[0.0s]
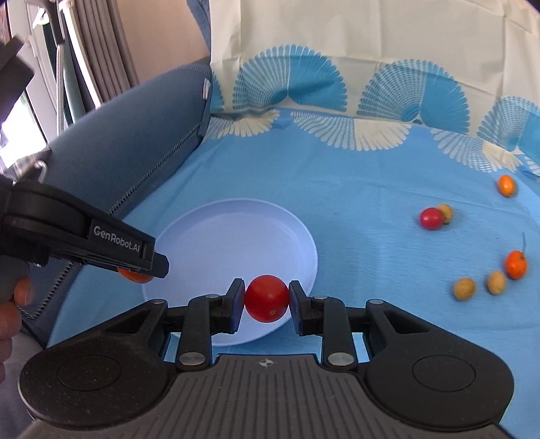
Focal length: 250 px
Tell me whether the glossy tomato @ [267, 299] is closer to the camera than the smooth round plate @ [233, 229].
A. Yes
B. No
A. Yes
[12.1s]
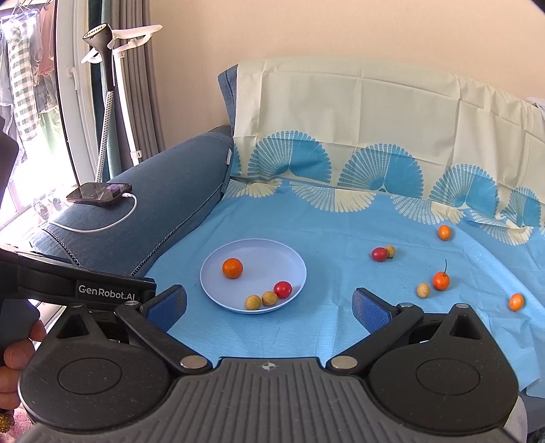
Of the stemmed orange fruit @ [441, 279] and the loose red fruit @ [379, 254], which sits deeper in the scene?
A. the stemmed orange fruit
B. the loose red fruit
B. the loose red fruit
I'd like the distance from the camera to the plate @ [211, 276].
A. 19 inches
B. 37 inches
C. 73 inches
A. 19 inches
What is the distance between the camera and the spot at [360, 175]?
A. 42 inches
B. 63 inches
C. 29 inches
C. 29 inches
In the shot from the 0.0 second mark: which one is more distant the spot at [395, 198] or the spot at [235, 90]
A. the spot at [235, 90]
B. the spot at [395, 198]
A. the spot at [235, 90]
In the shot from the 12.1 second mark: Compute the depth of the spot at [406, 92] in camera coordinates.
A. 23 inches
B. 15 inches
A. 23 inches
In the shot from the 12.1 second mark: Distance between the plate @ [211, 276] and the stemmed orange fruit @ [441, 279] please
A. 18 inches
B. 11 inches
A. 18 inches
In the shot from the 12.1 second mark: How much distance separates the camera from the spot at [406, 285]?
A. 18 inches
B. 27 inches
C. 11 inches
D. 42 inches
A. 18 inches
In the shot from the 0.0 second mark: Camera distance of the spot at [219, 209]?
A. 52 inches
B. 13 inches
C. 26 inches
B. 13 inches
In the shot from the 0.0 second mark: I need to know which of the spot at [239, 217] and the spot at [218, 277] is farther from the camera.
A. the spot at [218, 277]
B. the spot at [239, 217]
B. the spot at [239, 217]
